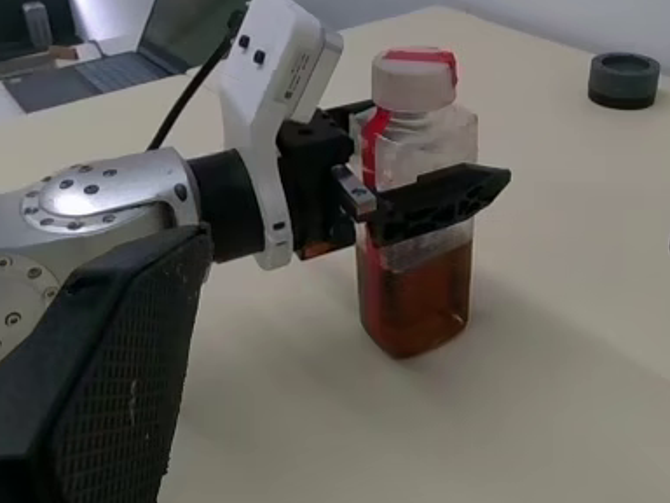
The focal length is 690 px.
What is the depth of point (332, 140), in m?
0.294
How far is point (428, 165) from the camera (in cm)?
30.0
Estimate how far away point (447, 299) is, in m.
0.350
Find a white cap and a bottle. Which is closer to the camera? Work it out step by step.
White cap: at (410, 77), depth ≈ 28.2 cm
Bottle: at (414, 282), depth ≈ 33.2 cm
Compare the depths: 28.2 < 33.2
Closer: white cap
